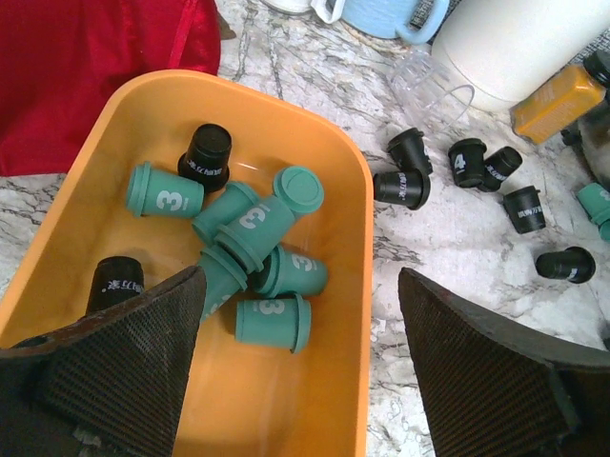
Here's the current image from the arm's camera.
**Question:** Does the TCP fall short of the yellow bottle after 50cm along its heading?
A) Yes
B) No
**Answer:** B

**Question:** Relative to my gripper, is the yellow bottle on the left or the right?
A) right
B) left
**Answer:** A

